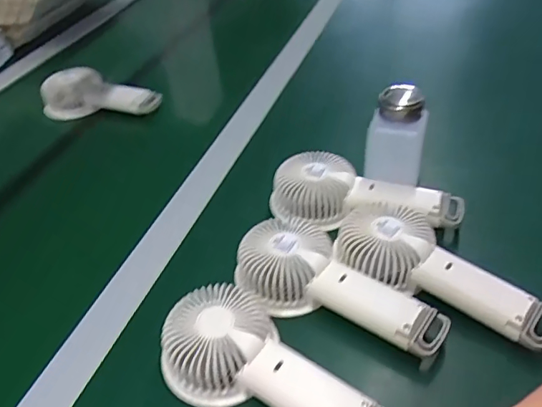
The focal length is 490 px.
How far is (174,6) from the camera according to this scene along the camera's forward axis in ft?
4.563

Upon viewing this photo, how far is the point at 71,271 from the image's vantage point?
76.7 cm

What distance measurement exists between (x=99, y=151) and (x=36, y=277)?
0.729 feet

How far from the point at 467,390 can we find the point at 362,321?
0.285ft

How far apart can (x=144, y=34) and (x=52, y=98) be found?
0.762 metres

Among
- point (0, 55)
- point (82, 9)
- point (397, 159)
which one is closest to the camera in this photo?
point (397, 159)

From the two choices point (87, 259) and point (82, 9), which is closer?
point (87, 259)

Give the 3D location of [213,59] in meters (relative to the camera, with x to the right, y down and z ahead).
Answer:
(-0.174, -0.438, 1.506)

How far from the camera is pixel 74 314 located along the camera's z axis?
2.541 feet

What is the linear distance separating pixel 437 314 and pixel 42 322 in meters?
0.620

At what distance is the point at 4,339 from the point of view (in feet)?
2.421

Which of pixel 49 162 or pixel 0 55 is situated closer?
pixel 49 162

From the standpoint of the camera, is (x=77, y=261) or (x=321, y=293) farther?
(x=77, y=261)

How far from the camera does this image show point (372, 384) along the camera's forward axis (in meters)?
0.373

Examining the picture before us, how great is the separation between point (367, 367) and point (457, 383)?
0.214 feet

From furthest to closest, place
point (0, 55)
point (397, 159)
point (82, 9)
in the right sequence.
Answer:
point (82, 9) > point (0, 55) > point (397, 159)

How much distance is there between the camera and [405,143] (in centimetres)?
46.2

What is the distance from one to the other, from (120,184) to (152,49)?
830mm

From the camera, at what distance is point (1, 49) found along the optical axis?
84.3 centimetres

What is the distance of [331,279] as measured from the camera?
15.44 inches

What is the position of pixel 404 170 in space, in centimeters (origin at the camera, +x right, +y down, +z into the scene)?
(13.3, -3.3, 49.1)

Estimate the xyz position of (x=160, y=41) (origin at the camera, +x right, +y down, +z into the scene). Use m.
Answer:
(-0.321, -0.470, 1.431)

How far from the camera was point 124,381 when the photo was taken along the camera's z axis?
0.477 meters
